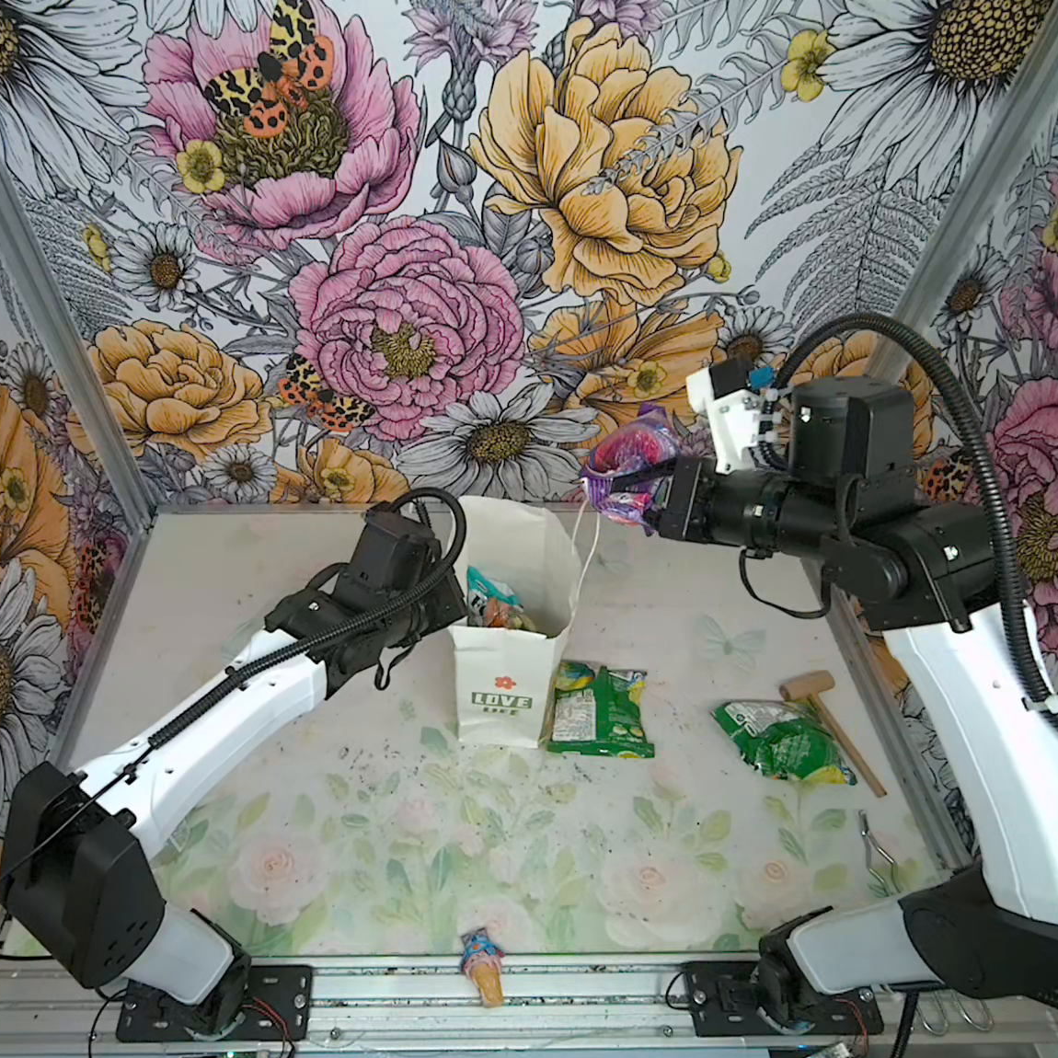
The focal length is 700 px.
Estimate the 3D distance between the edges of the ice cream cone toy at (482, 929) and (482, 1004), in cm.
7.1
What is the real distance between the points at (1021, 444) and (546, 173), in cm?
65.0
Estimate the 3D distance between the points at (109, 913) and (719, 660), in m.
0.88
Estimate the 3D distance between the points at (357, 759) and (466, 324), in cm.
63.0
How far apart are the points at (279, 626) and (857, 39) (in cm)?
87.7
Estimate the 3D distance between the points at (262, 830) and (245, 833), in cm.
2.2
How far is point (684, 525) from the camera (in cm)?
53.2
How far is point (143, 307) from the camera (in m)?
0.99
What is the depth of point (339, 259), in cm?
93.8
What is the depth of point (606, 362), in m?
1.06
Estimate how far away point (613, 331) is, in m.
1.02
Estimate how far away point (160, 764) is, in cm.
45.8
